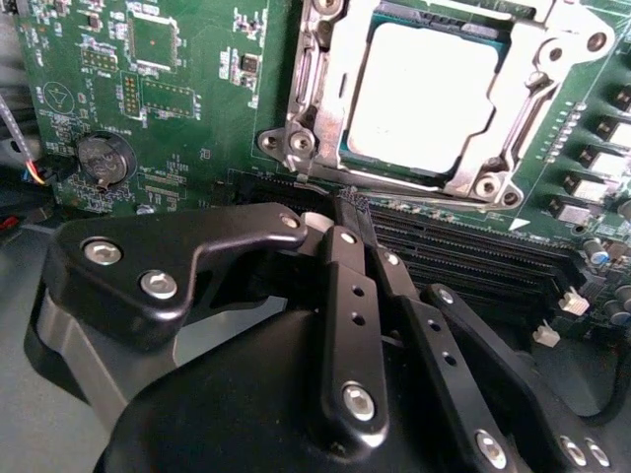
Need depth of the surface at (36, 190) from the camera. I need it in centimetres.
The depth is 18.6 centimetres.

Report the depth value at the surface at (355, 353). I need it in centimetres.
I'd say 7.3 centimetres.

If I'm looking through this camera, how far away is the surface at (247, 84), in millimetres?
Estimated at 138 millimetres.

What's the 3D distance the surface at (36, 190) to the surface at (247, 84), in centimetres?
Around 12.5 centimetres, point to point.

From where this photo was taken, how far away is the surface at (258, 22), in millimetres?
Approximately 126 millimetres.

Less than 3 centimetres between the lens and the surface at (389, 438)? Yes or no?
No

